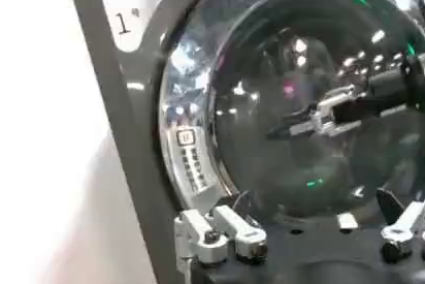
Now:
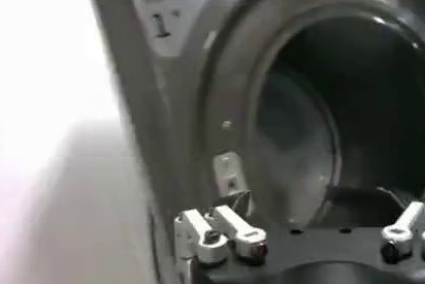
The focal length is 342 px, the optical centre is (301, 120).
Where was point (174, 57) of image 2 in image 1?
[133, 51]
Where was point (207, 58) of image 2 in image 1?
[162, 50]
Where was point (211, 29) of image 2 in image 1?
[166, 24]
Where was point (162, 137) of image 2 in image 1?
[126, 117]
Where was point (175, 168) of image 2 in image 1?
[136, 142]
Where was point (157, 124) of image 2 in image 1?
[121, 106]
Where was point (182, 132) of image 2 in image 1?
[140, 113]
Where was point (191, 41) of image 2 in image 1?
[148, 36]
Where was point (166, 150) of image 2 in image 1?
[129, 127]
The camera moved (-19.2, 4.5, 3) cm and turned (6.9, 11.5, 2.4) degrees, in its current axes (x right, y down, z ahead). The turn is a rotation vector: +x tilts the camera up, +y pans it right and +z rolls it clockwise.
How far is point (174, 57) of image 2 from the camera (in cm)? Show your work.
Match in image 1: (133, 51)
Lens distortion: small
With the camera's turn undone = (133, 51) rotated by (-6.9, -11.5, -2.4) degrees = (39, 96)
Parallax in x = 39 - 174 = -135 px
Pixels from centre = 39 - 301 = -262 px
Depth = (focal length × move right - pixels from centre × move ahead) / parallax = (342 × (-19.2) - (-262) × 3) / (-135) = (-6566.4 - (-786)) / (-135) = -5780.4 / (-135) = 42.8 cm
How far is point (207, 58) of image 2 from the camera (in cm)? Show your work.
Match in image 1: (162, 50)
Lens distortion: small
With the camera's turn undone = (162, 50) rotated by (-6.9, -11.5, -2.4) degrees = (75, 95)
Parallax in x = 75 - 207 = -132 px
Pixels from centre = 75 - 301 = -226 px
Depth = (focal length × move right - pixels from centre × move ahead) / parallax = (342 × (-19.2) - (-226) × 3) / (-132) = (-6566.4 - (-678)) / (-132) = -5888.4 / (-132) = 44.6 cm
